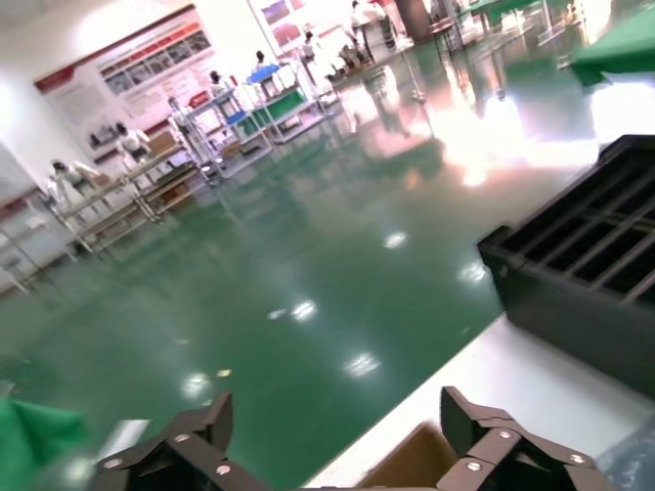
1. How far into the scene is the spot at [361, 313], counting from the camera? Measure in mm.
2155 mm
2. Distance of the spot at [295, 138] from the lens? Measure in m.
6.465 m
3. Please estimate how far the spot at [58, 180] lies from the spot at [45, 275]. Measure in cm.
151.1 cm
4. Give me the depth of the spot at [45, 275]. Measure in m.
6.140 m
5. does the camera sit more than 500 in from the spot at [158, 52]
No
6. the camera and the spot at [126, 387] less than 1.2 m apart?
No
